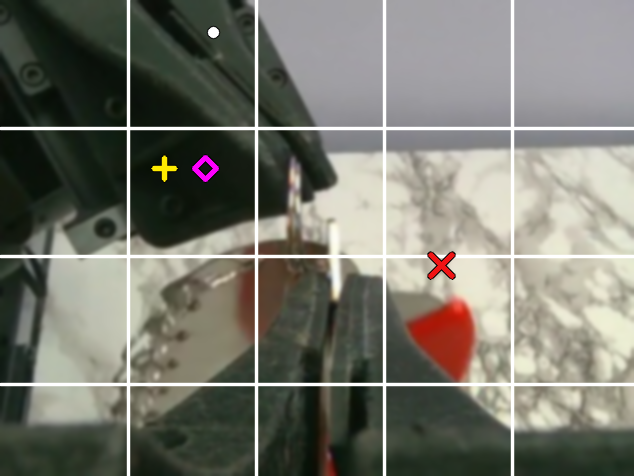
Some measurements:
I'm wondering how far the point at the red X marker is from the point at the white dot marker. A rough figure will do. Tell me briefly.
Just about 20 inches.
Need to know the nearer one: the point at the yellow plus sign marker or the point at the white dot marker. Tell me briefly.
It's the point at the white dot marker.
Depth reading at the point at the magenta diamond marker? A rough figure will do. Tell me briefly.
About 7 inches from the camera.
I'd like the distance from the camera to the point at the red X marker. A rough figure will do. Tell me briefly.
The depth is 26 inches.
